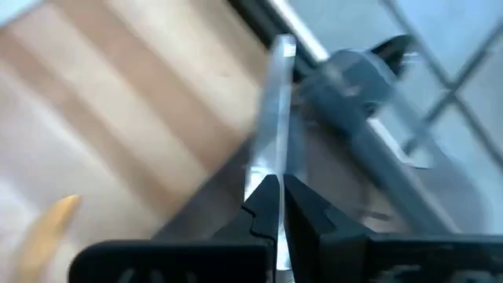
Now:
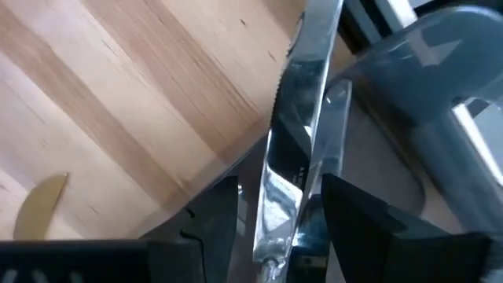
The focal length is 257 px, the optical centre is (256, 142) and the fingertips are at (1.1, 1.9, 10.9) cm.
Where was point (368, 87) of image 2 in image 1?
[312, 112]
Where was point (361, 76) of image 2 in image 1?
[306, 101]
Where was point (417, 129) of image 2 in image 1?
[351, 140]
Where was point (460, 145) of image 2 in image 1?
[382, 147]
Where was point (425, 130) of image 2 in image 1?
[356, 140]
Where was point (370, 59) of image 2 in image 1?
[310, 88]
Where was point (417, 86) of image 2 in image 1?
[345, 107]
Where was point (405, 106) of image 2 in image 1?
[340, 122]
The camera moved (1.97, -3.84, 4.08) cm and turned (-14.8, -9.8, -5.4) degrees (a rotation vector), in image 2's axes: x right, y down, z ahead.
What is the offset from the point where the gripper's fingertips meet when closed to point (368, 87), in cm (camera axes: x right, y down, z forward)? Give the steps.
Same point in image 1: (312, 112)
Lens distortion: small
Without the rotation = (312, 112) rotated by (14.8, 9.8, 5.4) degrees = (372, 46)
Parallax in y = 46 − 87 = -41 px
Pixels from centre = 46 − 142 = -96 px
Depth = (focal length × move down − pixels from centre × move ahead) ÷ parallax = (257 × (-3.84) − (-96) × 4.08) ÷ (-41) = (-986.88 − (-391.68)) ÷ (-41) = -595.2 ÷ (-41) = 14.5 cm
Right of the camera = (x − centre x) × depth ÷ focal length = (368 − 256) × 14.5 ÷ 257 = 6.3 cm
Down from the camera = (y − centre y) × depth ÷ focal length = (87 − 142) × 14.5 ÷ 257 = -3.1 cm
From the fingertips = (right, down, depth) − fingertips = (6.3, -3.1, 14.5) − (1.1, 1.9, 10.9) = (5.2, -5.0, 3.6) cm
Between the fingers? no
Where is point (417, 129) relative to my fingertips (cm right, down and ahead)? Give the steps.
Same point in image 1: (351, 140)
Lens distortion: small
Without the rotation = (351, 140) rotated by (14.8, 9.8, 5.4) degrees = (412, 81)
Parallax in y = 81 − 129 = -48 px
Pixels from centre = 81 − 142 = -61 px
Depth = (focal length × move down − pixels from centre × move ahead) ÷ parallax = (257 × (-3.84) − (-61) × 4.08) ÷ (-48) = (-986.88 − (-248.88)) ÷ (-48) = -738 ÷ (-48) = 15.4 cm
Right of the camera ≈ 9.8 cm
Down from the camera ≈ -0.8 cm
From the fingertips = (right, down, depth) − fingertips = (9.8, -0.8, 15.4) − (1.1, 1.9, 10.9) = (8.7, -2.7, 4.5) cm
Between the fingers? no
